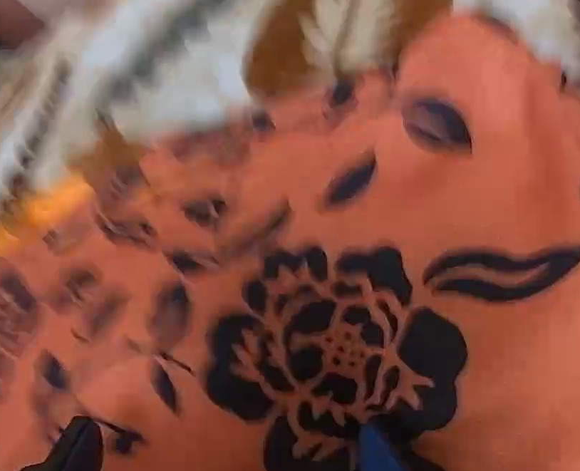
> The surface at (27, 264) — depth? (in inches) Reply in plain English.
Around 7.8 inches.
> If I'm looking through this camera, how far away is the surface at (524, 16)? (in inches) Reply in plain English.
Close to 6.7 inches.
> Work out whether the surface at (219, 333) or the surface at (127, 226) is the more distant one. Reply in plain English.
Looks like the surface at (127, 226).
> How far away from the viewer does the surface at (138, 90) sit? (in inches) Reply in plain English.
Looks like 10.4 inches.
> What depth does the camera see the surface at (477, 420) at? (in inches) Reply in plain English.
Looks like 3.8 inches.
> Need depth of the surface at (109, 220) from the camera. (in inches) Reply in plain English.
7.3 inches or so.
